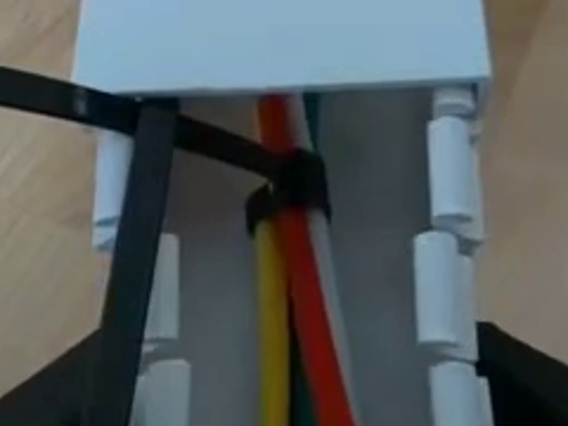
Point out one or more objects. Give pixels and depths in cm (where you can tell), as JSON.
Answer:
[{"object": "cables", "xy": [306, 389]}, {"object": "black ziptie", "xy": [124, 368], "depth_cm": 7.3}]

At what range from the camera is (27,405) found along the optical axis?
0.077 m

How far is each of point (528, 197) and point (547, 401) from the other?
5.7 centimetres

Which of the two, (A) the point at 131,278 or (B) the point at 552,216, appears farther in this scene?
(B) the point at 552,216

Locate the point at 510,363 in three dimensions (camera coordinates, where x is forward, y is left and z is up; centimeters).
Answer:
(9.5, -2.7, -1.8)

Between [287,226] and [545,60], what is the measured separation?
0.077 meters

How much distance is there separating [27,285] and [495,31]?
100 millimetres

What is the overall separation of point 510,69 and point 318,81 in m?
0.076

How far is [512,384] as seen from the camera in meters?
0.091

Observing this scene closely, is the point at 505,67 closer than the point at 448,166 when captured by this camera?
No

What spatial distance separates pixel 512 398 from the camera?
9.0 cm

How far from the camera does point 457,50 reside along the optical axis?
0.082 metres

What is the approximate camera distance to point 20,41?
0.155 metres

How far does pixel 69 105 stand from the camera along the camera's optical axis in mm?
79

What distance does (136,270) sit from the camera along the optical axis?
0.077m

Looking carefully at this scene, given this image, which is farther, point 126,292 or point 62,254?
point 62,254

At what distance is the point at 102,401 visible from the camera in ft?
0.235

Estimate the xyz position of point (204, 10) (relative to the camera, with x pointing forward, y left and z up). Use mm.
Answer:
(85, 9, 22)
